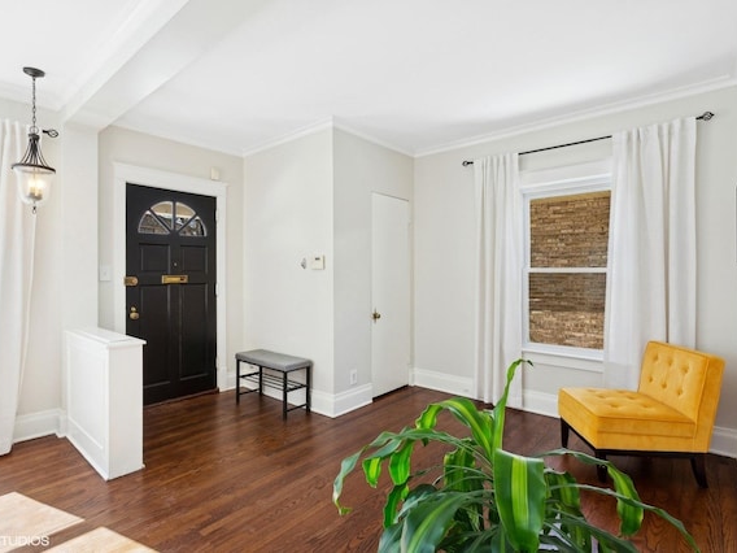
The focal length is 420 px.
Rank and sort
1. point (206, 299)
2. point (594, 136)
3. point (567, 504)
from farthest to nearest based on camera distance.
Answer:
point (206, 299)
point (594, 136)
point (567, 504)

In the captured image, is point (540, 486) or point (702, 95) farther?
point (702, 95)

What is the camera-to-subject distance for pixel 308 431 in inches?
136

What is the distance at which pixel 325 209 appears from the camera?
389cm

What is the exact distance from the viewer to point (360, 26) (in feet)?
7.78

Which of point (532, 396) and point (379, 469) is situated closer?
point (379, 469)

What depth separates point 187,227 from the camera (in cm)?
429

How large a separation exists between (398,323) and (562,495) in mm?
3617

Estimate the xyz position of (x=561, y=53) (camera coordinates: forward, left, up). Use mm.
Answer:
(2707, -1223, 1414)

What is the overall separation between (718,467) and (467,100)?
10.4 feet

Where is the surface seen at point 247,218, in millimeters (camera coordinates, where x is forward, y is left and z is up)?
(4709, 1370, 652)

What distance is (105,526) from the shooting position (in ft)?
7.02

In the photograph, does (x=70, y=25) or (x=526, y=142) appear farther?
(x=526, y=142)

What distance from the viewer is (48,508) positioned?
2289mm

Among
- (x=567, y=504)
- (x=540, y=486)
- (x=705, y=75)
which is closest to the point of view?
(x=540, y=486)

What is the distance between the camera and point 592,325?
3.85 meters

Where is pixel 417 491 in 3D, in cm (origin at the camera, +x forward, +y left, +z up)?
(106, -12, -54)

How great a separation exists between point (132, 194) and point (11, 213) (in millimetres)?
993

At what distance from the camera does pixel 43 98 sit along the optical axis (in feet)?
10.5

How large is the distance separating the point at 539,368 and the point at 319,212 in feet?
8.30

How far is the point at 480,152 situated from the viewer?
4.33m

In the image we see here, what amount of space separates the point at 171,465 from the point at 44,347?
1.52 m

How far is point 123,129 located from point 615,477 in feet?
14.3
